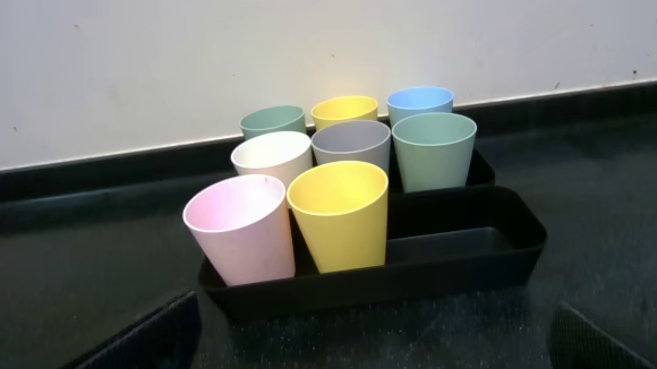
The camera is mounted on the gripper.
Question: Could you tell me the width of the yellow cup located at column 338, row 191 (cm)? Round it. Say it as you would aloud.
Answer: Six centimetres.

